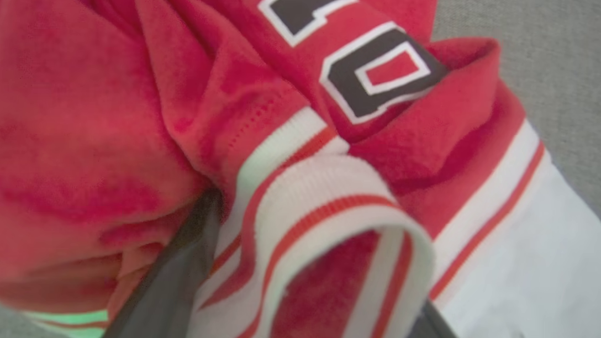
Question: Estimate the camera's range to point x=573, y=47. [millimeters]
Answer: That's 135 mm.

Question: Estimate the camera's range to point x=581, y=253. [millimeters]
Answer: That's 110 mm.

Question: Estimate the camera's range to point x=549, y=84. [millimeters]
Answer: That's 131 mm.

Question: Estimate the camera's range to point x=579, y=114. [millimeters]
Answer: That's 132 mm.

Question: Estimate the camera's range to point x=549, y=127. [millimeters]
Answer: That's 129 mm.

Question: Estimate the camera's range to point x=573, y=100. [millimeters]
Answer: That's 132 mm.

